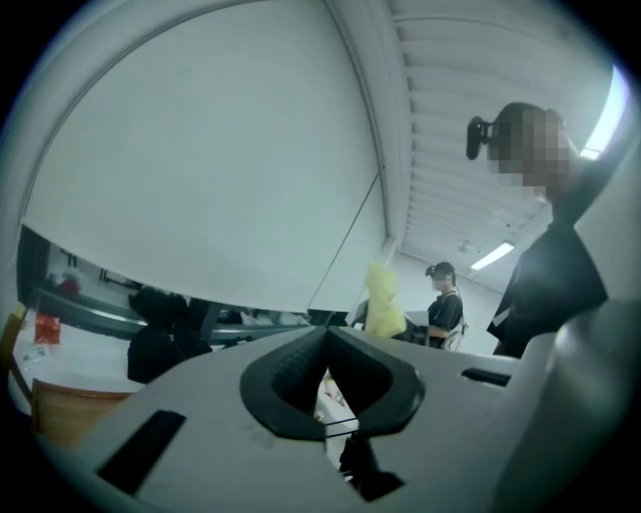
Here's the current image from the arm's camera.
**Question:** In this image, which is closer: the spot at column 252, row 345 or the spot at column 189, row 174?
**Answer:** The spot at column 252, row 345

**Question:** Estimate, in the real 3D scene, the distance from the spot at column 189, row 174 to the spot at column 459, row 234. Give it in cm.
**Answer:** 321.6 centimetres

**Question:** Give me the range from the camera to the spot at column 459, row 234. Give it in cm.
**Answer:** 203.6 centimetres

